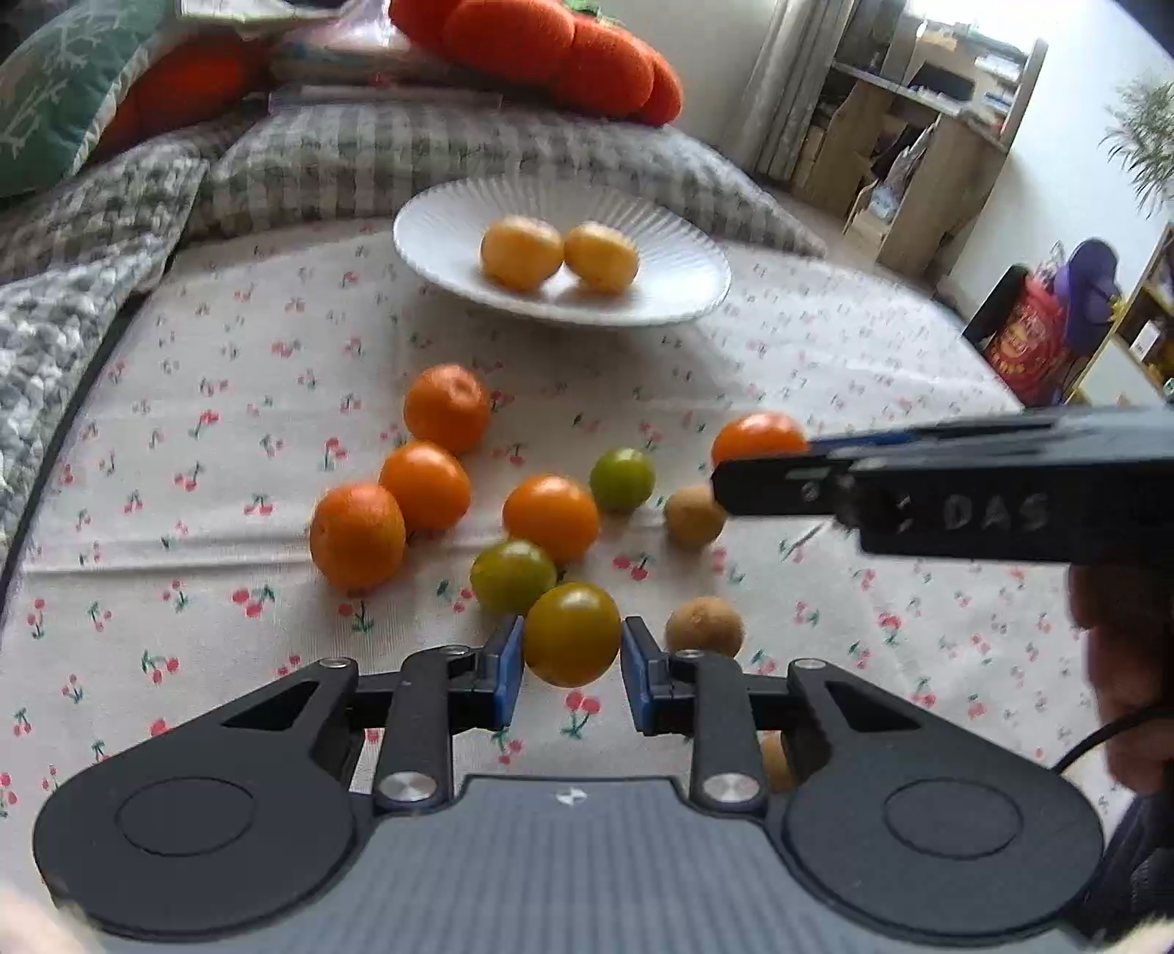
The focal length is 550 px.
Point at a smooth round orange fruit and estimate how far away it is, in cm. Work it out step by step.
Pixel: (552, 511)
Opposite edges: (513, 490), (593, 540)
Apparent size = √((593 − 513)² + (540 − 490)²) = 94 px
Actual size ≈ 3.6 cm
Distance from the camera = focal length × actual size ÷ apparent size = 550 × 3.6 ÷ 94 = 21.1 cm
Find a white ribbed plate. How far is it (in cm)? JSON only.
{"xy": [682, 279], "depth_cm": 33.0}
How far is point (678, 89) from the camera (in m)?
0.502
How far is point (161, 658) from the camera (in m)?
0.154
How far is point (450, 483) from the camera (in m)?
0.204
